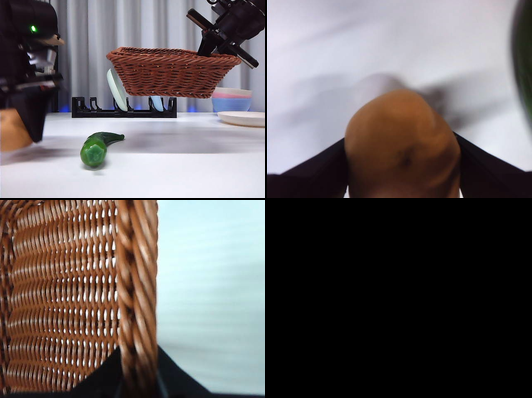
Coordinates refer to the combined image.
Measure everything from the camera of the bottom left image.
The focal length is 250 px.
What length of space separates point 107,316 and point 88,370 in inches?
1.66

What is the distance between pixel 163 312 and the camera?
0.29 metres

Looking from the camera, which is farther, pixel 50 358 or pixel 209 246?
pixel 209 246

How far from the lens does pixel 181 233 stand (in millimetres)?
312

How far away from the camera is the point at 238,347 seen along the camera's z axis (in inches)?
9.41

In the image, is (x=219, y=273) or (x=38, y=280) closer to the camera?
(x=38, y=280)

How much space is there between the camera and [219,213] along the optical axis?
0.29 metres

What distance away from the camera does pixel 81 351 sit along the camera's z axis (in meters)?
0.19

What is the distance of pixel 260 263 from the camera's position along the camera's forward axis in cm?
25.0

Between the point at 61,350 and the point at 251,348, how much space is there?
6.71 inches

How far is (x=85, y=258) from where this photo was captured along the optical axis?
0.625 feet

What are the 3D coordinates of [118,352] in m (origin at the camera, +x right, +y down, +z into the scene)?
(-0.006, 0.023, 0.109)

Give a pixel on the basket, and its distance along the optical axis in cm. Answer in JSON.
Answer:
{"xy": [134, 275], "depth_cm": 9.3}

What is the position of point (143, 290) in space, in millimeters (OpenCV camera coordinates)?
(4, -3, 92)

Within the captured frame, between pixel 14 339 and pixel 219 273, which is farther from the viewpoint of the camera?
pixel 219 273

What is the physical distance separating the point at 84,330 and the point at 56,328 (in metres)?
0.03

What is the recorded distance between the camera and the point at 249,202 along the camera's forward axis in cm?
27.6

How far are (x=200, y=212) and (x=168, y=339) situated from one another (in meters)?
0.16
